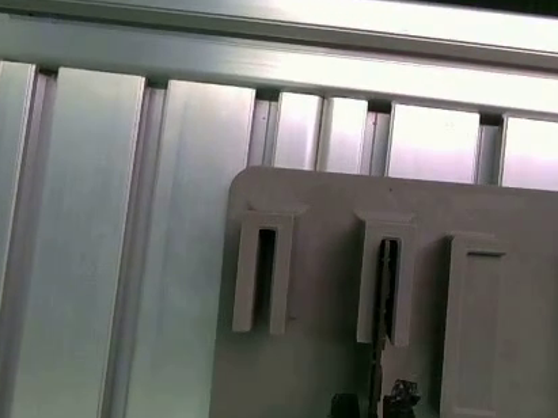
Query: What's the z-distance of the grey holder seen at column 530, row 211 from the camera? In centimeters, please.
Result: 17.5 cm.
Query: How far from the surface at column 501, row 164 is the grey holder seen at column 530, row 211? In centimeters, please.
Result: 1.9 cm.
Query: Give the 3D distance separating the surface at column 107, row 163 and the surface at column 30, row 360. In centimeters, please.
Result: 7.3 cm.
